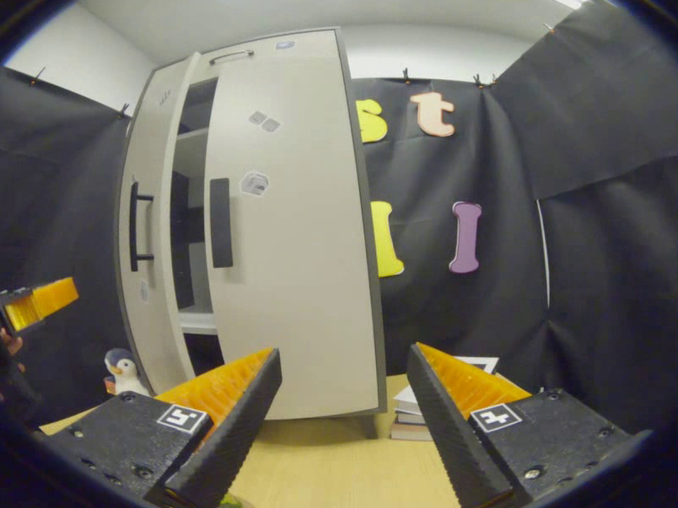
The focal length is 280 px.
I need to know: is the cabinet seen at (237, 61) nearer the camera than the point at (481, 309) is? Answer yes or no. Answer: Yes
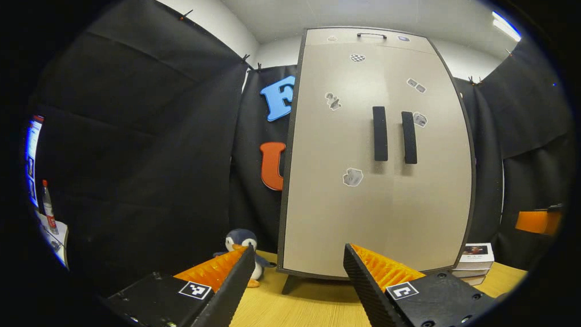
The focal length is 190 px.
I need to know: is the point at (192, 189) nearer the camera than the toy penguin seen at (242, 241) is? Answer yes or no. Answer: No
